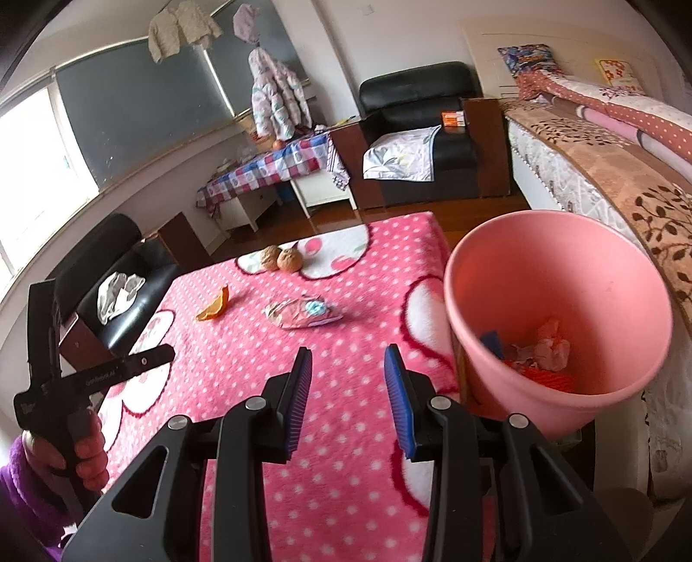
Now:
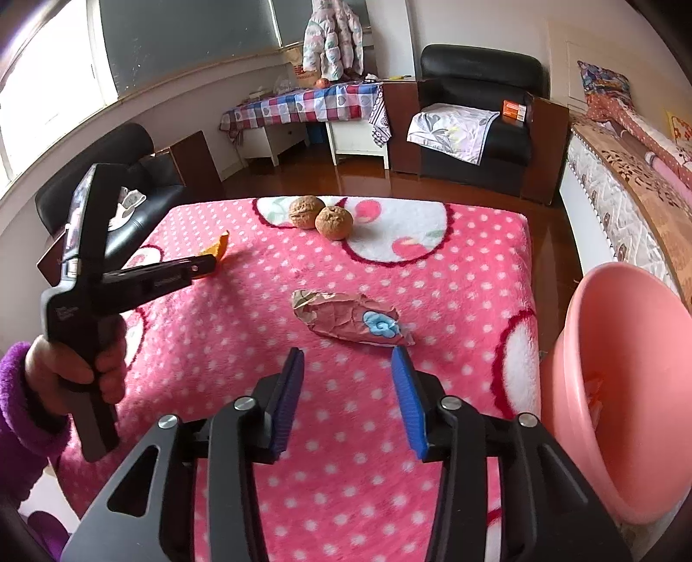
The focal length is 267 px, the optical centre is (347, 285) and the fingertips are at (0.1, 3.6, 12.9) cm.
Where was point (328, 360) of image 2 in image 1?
[293, 343]
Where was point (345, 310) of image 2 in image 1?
[295, 307]
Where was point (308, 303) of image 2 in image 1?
[275, 310]
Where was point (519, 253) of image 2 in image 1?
[424, 240]
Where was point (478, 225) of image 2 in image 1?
[392, 231]
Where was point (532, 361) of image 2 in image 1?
[427, 305]
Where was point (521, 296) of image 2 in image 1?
[420, 267]
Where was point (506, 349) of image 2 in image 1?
[408, 303]
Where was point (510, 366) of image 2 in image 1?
[411, 313]
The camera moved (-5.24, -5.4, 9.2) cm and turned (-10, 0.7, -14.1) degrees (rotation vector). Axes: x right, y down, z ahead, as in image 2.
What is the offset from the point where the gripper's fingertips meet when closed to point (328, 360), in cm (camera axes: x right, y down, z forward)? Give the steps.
Same point in image 1: (293, 343)
Lens distortion: small
Corrected for the turn = (293, 343) rotated by (10, -0.7, 14.1) degrees = (284, 281)
Shift in y = 281 - 360 = -79 px
Pixels from centre = 281 - 285 = -4 px
Depth = (focal length * move down - pixels from centre * move ahead) / shift = (267 * (-5.4) - (-4) * 9.2) / (-79) = (-1441.8 - (-36.8)) / (-79) = -1405 / (-79) = 17.8 cm
Right of the camera = (x - centre x) * depth / focal length = (328 - 347) * 17.8 / 267 = -1.3 cm
Down from the camera = (y - centre y) * depth / focal length = (360 - 285) * 17.8 / 267 = 5.0 cm
Offset = (right, down, depth) - fingertips = (-1.3, 5.0, 17.8) - (0.1, 3.6, 12.9) = (-1.4, 1.4, 4.9) cm
Between the fingers? no
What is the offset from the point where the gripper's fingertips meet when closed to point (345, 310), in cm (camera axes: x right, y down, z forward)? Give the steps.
Same point in image 1: (295, 307)
Lens distortion: small
Corrected for the turn = (295, 307) rotated by (10, -0.7, 14.1) degrees = (293, 247)
Shift in y = 247 - 310 = -63 px
Pixels from centre = 247 - 285 = -38 px
Depth = (focal length * move down - pixels from centre * move ahead) / shift = (267 * (-5.4) - (-38) * 9.2) / (-63) = (-1441.8 - (-349.6)) / (-63) = -1092.2 / (-63) = 17.3 cm
Right of the camera = (x - centre x) * depth / focal length = (345 - 347) * 17.3 / 267 = -0.1 cm
Down from the camera = (y - centre y) * depth / focal length = (310 - 285) * 17.3 / 267 = 1.6 cm
Offset = (right, down, depth) - fingertips = (-0.1, 1.6, 17.3) - (0.1, 3.6, 12.9) = (-0.2, -2.0, 4.4) cm
Between the fingers? no
